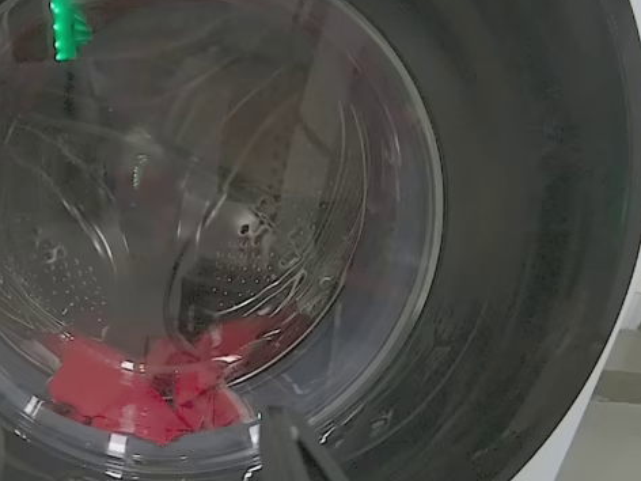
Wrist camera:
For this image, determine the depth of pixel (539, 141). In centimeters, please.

about 36.5 centimeters

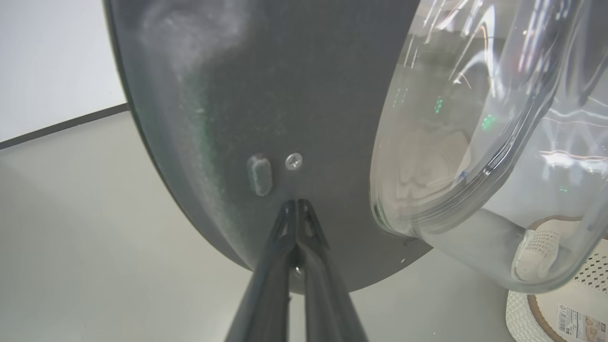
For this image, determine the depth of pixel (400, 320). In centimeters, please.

about 42.0 centimeters

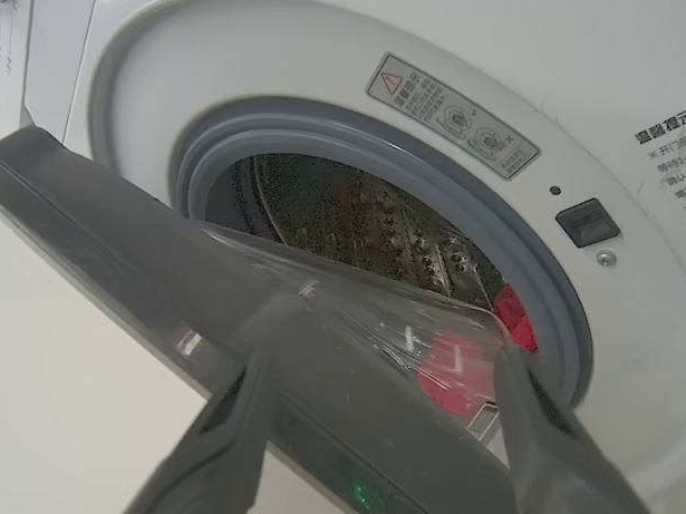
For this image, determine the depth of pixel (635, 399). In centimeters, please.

about 30.7 centimeters

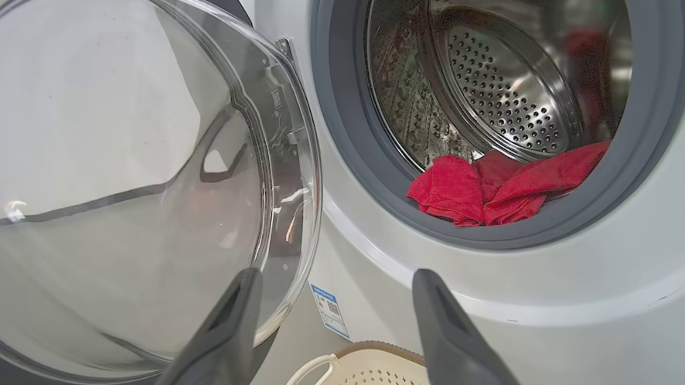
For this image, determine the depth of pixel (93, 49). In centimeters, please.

about 21.7 centimeters

